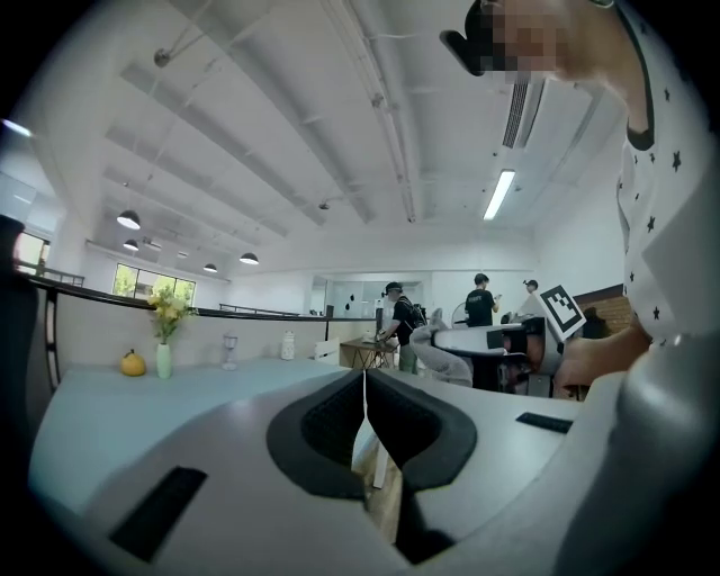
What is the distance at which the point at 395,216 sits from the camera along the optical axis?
13.752ft

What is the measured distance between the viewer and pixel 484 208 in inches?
121.27

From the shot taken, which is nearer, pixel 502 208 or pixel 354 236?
pixel 502 208

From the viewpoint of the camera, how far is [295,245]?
206.95 inches

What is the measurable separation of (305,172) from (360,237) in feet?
7.214

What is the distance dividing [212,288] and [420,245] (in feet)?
22.353

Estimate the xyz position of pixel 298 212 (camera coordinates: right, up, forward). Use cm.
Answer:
(-168.6, 199.1, 426.0)

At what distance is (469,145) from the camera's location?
1.811 meters

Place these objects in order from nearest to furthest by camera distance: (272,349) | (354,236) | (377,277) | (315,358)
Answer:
(272,349), (315,358), (354,236), (377,277)

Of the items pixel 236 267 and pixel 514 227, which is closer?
pixel 514 227

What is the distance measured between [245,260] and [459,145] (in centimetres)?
527.8

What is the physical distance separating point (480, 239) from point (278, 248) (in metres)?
5.946

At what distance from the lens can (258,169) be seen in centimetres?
269.4

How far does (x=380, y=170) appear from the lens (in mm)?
2796

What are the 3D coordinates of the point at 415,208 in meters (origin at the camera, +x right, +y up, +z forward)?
(1.204, 1.678, 3.441)

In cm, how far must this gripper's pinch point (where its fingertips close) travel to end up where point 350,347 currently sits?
182.1

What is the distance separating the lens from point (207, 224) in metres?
3.891

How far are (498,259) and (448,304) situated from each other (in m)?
1.557

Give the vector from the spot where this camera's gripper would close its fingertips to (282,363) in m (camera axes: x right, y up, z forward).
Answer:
(-0.456, -0.402, 0.767)

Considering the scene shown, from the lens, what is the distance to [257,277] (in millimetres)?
5275

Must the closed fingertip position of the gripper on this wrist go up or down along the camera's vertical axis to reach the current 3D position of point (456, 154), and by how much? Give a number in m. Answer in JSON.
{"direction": "up", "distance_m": 2.089}

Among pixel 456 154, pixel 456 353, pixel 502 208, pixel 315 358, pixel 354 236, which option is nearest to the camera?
pixel 456 353

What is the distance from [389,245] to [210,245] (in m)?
6.232

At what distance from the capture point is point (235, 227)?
4.633m

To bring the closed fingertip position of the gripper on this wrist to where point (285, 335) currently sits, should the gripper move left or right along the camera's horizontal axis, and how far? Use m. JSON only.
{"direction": "left", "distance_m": 0.483}

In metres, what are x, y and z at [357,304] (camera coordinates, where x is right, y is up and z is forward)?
(-0.121, -0.663, 5.787)

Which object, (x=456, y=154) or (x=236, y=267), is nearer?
(x=456, y=154)
